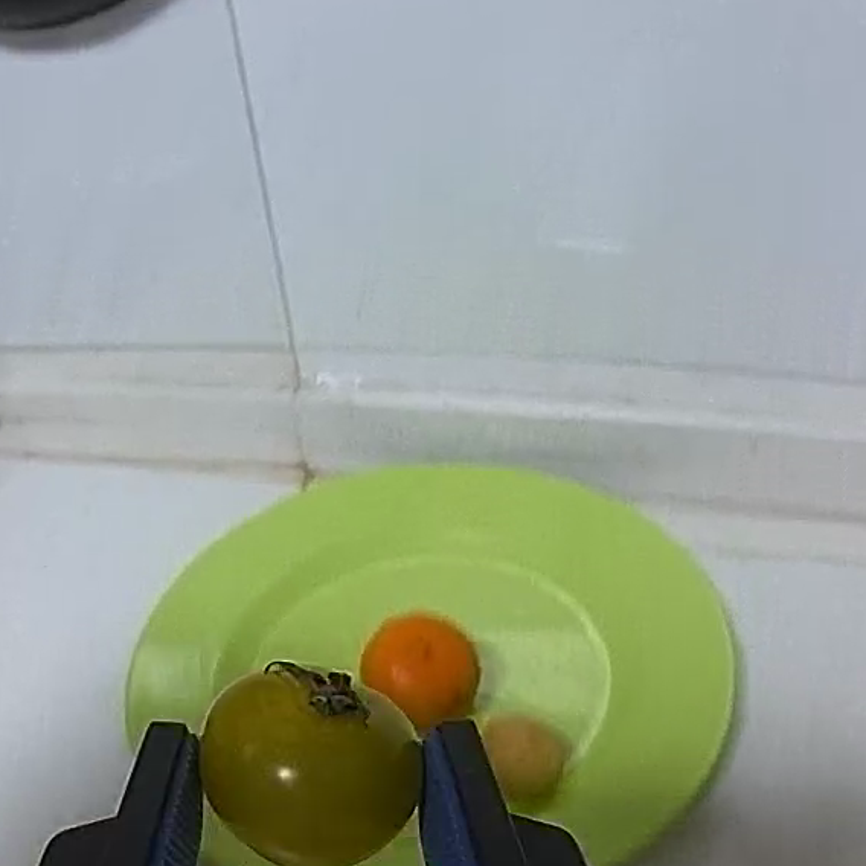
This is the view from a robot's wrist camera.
In relation to the yellow-green fruit at (308, 764), is the plate at (596, 627) right or left in the image?

Right

To end up at the yellow-green fruit at (308, 764), does the plate at (596, 627) have to move farther from the camera or closer to it?

Closer

Compared with the yellow-green fruit at (308, 764), is the small orange at (418, 660) closer to the camera or farther from it?

Farther

Does the yellow-green fruit at (308, 764) come in wider than 13 millimeters?

Yes

Which way along the image's horizontal axis does the small orange at (418, 660) need to go to meet the plate at (596, 627)? Reply with left or right.

Right

